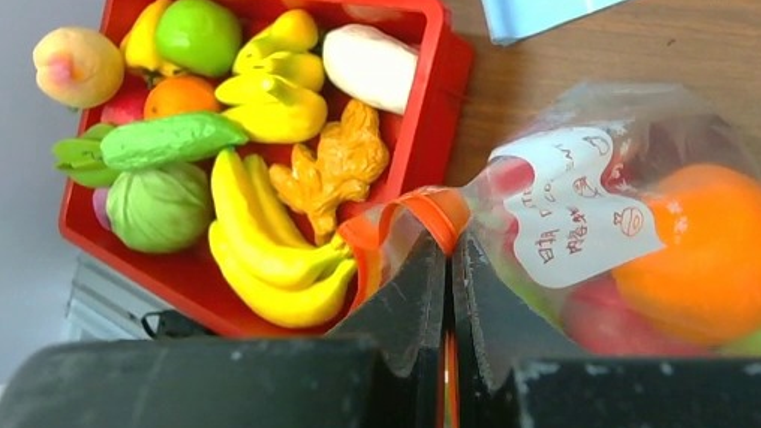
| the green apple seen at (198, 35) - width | 2.9 in |
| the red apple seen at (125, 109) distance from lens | 23.4 in |
